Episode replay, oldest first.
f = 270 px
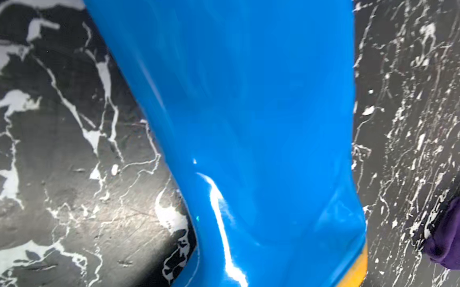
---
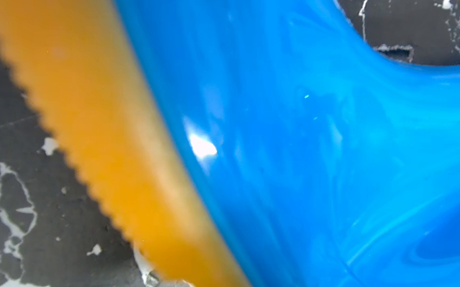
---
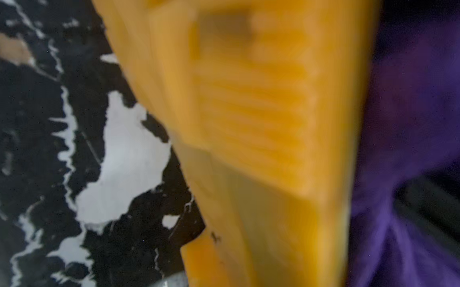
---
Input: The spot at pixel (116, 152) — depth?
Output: Around 92 millimeters.
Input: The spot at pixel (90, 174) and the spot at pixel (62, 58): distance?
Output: Around 32 millimeters.
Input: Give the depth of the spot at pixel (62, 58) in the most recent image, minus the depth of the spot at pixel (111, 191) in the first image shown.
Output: -86 millimeters.
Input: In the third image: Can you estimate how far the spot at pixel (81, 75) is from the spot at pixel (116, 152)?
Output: Around 23 millimeters.
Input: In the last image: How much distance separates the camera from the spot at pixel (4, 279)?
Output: Around 87 millimeters.
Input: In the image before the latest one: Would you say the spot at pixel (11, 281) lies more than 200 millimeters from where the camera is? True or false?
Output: False.
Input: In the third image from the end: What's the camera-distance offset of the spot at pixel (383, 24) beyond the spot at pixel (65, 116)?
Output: Around 69 millimeters.
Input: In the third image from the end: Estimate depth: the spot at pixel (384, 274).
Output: Around 339 millimeters.
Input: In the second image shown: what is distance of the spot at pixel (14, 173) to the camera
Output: Around 109 millimeters.
